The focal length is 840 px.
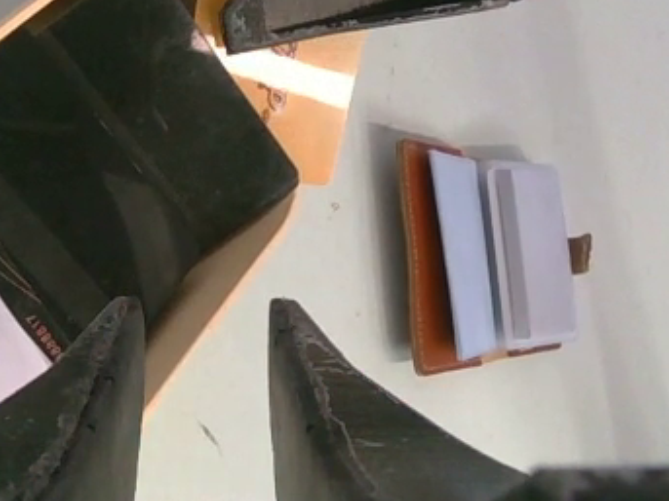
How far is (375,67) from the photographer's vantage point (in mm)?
395

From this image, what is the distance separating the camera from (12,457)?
0.076 m

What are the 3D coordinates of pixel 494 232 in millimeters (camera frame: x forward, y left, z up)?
(430, -77, 9)

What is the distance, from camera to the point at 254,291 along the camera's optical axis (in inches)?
12.37

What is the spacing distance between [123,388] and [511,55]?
1.431ft

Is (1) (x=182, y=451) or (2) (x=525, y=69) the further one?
(2) (x=525, y=69)

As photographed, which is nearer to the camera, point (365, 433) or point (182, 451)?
point (365, 433)

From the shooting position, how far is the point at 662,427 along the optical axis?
0.603 m

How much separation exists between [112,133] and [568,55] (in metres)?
0.404

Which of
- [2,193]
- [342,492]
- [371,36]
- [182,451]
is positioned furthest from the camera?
[371,36]

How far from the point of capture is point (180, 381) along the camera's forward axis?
0.284 meters

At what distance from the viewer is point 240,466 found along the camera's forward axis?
301mm

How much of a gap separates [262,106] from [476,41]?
0.244 metres

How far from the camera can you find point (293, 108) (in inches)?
10.47

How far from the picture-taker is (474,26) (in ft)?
1.551

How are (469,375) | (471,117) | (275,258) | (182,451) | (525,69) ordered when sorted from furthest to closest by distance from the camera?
(525,69), (471,117), (469,375), (275,258), (182,451)

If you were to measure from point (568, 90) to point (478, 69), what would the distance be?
4.39 inches

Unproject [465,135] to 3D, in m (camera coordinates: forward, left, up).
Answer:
(0.450, -0.066, 0.061)

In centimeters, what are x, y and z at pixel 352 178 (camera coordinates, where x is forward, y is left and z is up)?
(37.1, -0.6, 3.2)

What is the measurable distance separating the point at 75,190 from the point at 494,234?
0.834ft

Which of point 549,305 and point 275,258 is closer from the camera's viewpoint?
point 275,258

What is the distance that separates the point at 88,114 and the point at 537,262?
28.0 centimetres

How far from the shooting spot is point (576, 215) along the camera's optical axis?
1.774 feet
